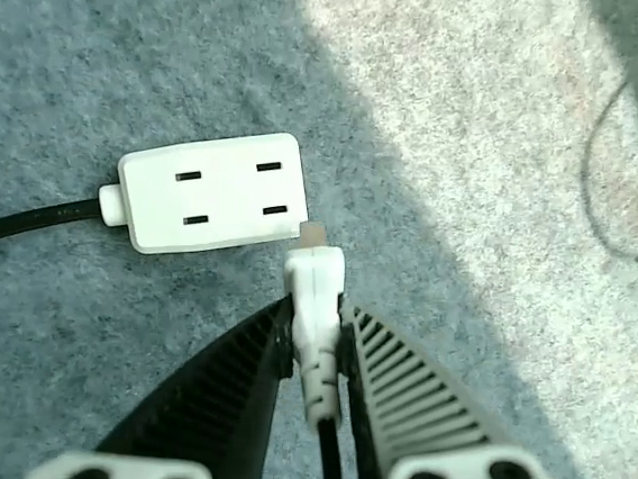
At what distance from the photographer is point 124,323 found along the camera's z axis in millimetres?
173

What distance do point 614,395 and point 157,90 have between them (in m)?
0.24

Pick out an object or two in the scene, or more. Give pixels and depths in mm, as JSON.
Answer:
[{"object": "white two-prong plug", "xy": [316, 291], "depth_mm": 123}, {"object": "white outlet socket", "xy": [210, 191], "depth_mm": 141}]

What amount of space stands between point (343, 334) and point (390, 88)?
0.09 meters

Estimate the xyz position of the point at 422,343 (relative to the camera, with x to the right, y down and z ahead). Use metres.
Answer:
(0.042, 0.042, 0.205)

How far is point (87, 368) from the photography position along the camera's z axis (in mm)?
177

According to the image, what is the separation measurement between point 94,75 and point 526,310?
18.0cm

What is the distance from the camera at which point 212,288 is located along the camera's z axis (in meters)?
0.17

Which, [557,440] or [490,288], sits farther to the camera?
[557,440]

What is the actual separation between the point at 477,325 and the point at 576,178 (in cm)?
6.9

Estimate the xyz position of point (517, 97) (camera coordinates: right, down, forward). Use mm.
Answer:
(68, -49, 173)

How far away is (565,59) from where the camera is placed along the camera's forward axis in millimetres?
172

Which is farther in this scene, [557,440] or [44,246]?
[557,440]

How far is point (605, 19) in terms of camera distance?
170 mm

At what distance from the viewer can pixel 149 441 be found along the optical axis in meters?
0.08

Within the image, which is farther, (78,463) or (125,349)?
(125,349)

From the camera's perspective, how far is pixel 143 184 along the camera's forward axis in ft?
0.46

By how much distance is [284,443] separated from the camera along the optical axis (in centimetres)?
21.0
